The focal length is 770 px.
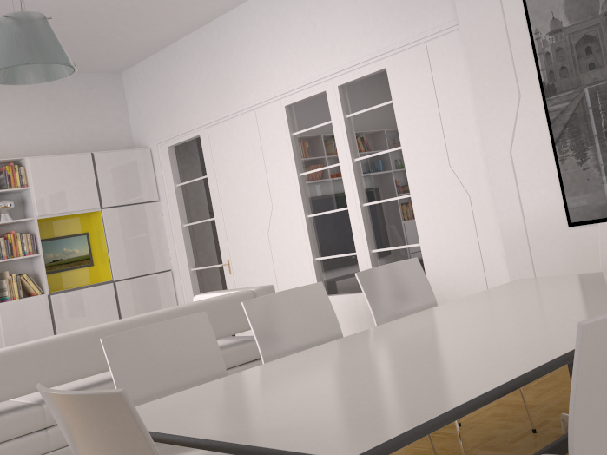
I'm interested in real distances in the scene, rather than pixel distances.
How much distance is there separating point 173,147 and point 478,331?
6778 millimetres

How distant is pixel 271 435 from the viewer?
188 cm

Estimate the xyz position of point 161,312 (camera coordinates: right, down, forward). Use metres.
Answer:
(-0.87, 0.52, 4.84)

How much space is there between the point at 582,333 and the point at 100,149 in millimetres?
8456

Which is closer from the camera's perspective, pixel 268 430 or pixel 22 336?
pixel 268 430

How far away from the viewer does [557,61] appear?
16.1 feet

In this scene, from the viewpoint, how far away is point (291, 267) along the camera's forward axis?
7567mm

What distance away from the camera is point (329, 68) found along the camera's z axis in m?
6.77

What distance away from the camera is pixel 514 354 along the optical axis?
7.29 ft

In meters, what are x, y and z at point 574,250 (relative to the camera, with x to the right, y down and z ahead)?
(1.79, 0.15, 5.03)

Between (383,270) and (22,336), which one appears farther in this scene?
(22,336)

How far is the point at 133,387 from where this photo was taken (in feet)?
9.79

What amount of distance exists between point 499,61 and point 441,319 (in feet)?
8.86

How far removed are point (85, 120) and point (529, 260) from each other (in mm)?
5871

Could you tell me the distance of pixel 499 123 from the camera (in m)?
5.32

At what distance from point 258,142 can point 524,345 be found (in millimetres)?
5611

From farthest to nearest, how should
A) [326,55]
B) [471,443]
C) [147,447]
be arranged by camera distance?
[326,55] → [471,443] → [147,447]

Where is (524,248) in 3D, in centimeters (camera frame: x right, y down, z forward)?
(154, 15, 533)

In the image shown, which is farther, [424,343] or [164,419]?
[424,343]

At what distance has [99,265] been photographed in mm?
8984

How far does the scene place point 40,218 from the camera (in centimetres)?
835

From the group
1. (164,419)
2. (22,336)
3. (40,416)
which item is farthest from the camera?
(22,336)

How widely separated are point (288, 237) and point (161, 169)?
7.58 feet
